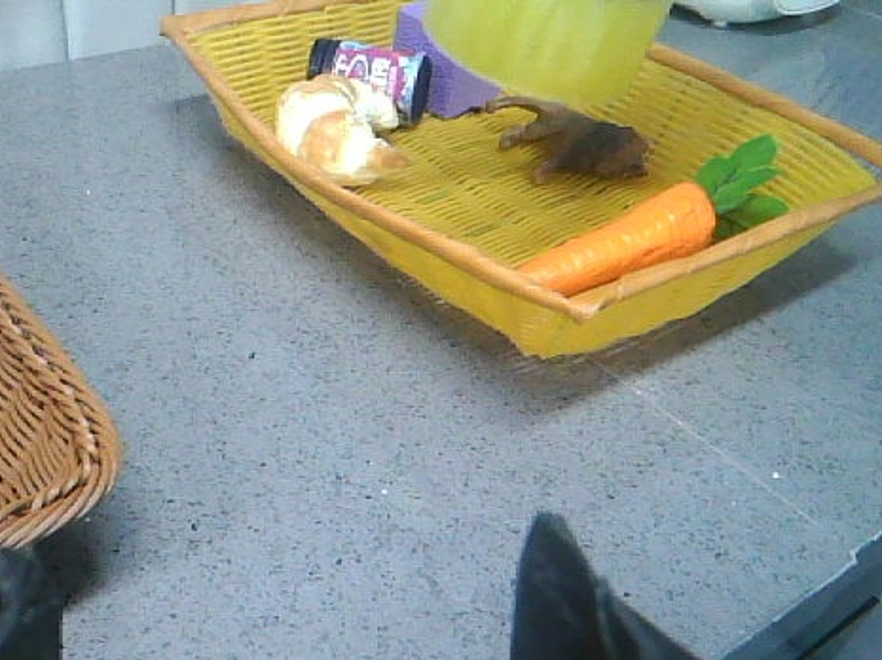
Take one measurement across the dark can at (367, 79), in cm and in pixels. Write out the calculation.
Actual size ≈ 8.3 cm
Edges: (307, 68), (427, 90)
Size in the image = √((427 - 307)² + (90 - 68)²) = 122 px
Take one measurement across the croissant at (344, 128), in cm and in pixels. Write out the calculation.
Actual size ≈ 8.9 cm
Edges: (284, 90), (405, 166)
Size in the image = √((405 - 284)² + (166 - 90)²) = 143 px
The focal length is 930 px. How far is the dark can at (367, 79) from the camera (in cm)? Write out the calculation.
Distance from the camera = focal length · actual size / size in the image = 930 · 8.3 / 122 = 63.3 cm
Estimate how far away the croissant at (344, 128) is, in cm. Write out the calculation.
Distance from the camera = focal length · actual size / size in the image = 930 · 8.9 / 143 = 57.9 cm
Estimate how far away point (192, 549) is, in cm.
37.7
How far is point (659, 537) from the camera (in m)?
0.396
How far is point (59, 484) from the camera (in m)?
0.308
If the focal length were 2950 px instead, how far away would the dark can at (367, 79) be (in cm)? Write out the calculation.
Distance from the camera = focal length · actual size / size in the image = 2950 · 8.3 / 122 = 200.7 cm
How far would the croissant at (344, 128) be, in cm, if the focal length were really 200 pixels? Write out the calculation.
Distance from the camera = focal length · actual size / size in the image = 200 · 8.9 / 143 = 12.4 cm
